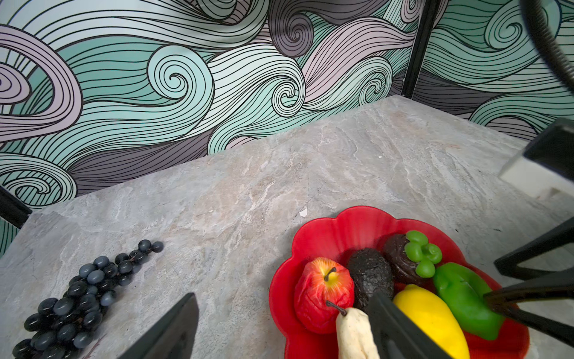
If the avocado at column 369, row 268 is tapped gently on its right side as the camera sees it, so it shifts a bit, are the dark round fruit at column 158, row 244 and the avocado at column 369, row 268 further apart or closer together afterwards?
1) further apart
2) closer together
2
To put a marker next to the dark round fruit at column 158, row 244 on the side nearest the yellow fruit at column 421, row 305, should it go on the right or left of the dark round fruit at column 158, row 244 in the photo?
1) left
2) right
2
Which side of the reddish fruit at column 326, row 283 is the inner side, facing the yellow fruit at column 421, row 305, in the image, left or right?
1) left
2) right
2
Discarding the one that sits higher in the picture, which of the dark round fruit at column 158, row 244 or the yellow fruit at column 421, row 305 is kept?
1) the yellow fruit
2) the dark round fruit
1
Of the dark round fruit at column 158, row 244 and the reddish fruit at column 326, row 283, is the dark round fruit at column 158, row 244 the one that isn't nearer the camera?
1) yes
2) no
1
Which of the reddish fruit at column 326, row 283 or the dark round fruit at column 158, row 244 could a straight wire from the camera reach only using the longer length?
1) the reddish fruit
2) the dark round fruit
2
